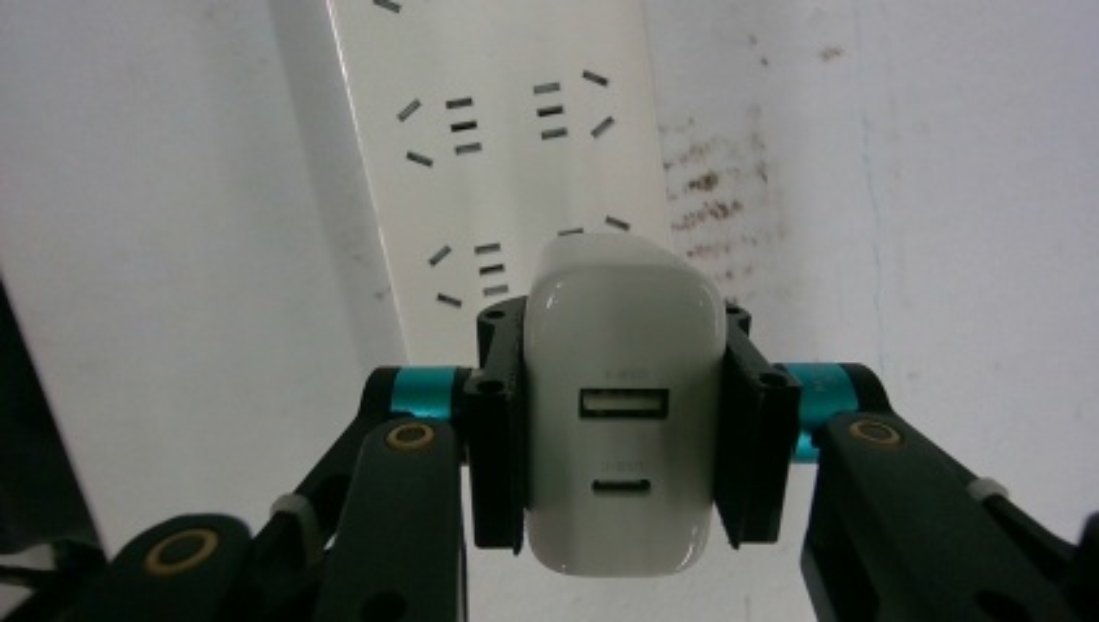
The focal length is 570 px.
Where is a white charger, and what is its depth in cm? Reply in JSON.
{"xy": [623, 322], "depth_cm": 8.1}
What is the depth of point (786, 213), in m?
0.201
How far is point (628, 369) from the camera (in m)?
0.082
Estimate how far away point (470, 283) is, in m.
0.169
